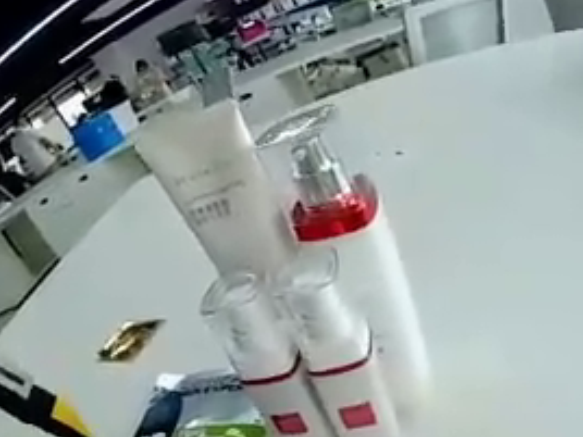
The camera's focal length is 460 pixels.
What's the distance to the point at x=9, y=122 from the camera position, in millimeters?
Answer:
4849 mm
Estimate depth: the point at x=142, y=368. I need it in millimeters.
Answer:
385 mm
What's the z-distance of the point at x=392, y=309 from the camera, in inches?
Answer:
8.4 in
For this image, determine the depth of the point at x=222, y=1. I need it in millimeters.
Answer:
4763 mm
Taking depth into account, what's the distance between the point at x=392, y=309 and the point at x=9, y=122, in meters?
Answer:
5.912 m
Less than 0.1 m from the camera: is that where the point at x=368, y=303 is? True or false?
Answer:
false
